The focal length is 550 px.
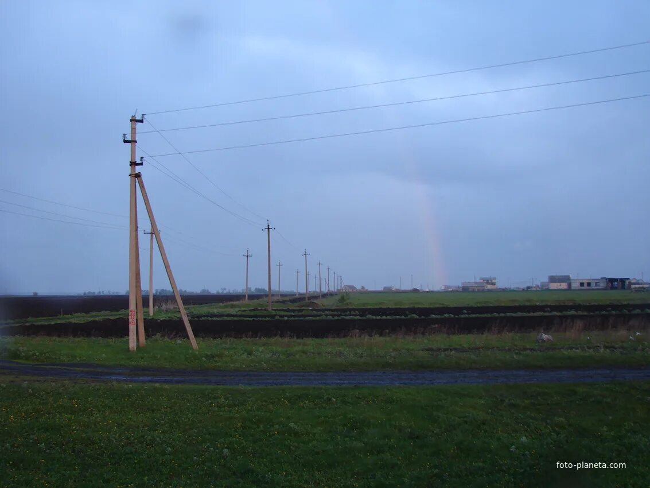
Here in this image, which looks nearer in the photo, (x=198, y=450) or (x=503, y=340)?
(x=198, y=450)

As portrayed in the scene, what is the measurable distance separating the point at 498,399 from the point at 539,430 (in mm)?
1984

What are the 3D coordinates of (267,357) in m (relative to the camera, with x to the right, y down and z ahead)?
(-2.25, 4.43, 21.42)

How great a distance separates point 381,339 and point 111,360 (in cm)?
1308

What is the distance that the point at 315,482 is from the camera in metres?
9.26

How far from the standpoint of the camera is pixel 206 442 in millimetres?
10672

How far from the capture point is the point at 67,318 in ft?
169

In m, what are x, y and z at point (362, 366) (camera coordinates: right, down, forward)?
(1.32, 4.31, 19.48)

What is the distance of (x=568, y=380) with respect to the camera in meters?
15.7

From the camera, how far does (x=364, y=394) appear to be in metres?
13.7

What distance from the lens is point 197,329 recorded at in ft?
117

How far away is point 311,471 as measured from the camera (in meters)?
9.64

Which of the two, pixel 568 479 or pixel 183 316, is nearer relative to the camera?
pixel 568 479

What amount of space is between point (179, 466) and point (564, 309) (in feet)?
165

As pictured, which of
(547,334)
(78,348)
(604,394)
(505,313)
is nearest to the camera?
(604,394)

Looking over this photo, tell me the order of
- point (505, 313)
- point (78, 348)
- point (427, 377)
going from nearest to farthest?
point (427, 377), point (78, 348), point (505, 313)

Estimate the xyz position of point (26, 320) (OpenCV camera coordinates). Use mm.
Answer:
(-26679, 6785, 49156)

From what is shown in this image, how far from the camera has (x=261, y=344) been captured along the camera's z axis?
26.9 metres

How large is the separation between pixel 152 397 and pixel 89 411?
1.56 m

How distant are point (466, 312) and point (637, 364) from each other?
34763 mm

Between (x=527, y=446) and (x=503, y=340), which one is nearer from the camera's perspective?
(x=527, y=446)

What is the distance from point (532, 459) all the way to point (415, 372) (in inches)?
321

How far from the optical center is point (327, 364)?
64.3ft
